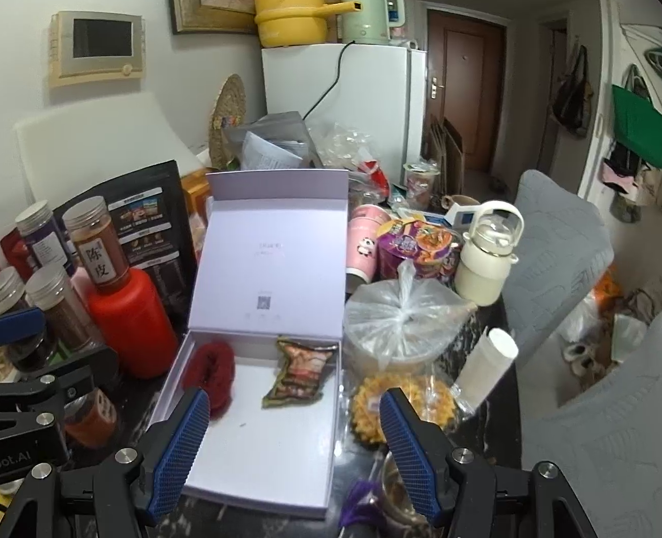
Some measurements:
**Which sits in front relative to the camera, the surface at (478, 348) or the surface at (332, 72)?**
surface at (478, 348)

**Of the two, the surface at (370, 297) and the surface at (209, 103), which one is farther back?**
surface at (209, 103)

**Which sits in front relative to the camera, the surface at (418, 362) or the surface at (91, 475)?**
surface at (91, 475)

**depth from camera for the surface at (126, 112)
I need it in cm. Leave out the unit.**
48.1

